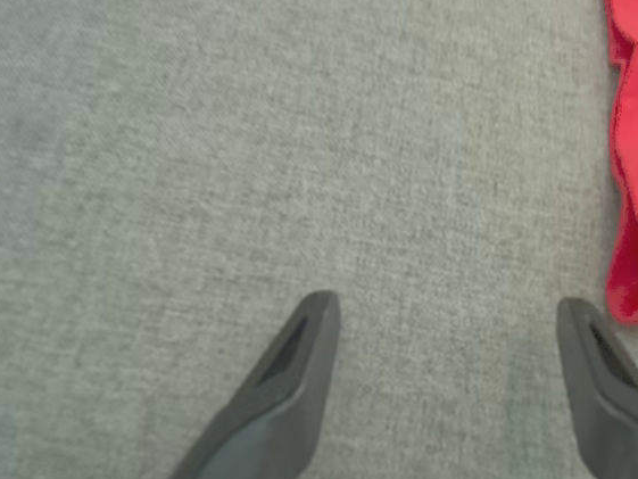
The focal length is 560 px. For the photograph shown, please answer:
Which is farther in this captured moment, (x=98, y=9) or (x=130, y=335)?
(x=98, y=9)

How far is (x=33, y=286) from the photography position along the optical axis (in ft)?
0.337

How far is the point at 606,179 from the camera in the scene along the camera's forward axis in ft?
0.394

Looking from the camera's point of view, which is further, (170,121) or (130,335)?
(170,121)

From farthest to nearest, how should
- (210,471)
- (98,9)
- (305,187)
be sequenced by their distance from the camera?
(98,9) → (305,187) → (210,471)

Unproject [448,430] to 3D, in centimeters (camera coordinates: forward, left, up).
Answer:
(9.3, -2.2, -3.4)

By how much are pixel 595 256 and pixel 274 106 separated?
7.5cm

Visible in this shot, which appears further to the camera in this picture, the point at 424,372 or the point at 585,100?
the point at 585,100

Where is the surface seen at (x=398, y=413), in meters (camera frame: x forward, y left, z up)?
(0.095, -0.013, -0.030)

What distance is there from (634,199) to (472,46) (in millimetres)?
56

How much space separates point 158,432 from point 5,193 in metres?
0.052

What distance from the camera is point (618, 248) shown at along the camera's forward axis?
0.107m

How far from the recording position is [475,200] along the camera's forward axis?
0.115 metres

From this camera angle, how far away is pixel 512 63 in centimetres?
13.6

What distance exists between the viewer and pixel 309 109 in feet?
0.407

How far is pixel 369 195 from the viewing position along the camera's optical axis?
114 mm

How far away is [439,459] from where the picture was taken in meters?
0.091

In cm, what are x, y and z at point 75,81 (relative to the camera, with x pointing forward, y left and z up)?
(12.4, 4.8, 3.1)

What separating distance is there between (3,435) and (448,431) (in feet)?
0.231

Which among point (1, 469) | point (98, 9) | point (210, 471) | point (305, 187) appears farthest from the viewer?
point (98, 9)

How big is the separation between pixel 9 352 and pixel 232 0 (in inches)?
3.54

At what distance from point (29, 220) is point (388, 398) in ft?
0.232

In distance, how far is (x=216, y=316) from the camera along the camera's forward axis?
0.101m
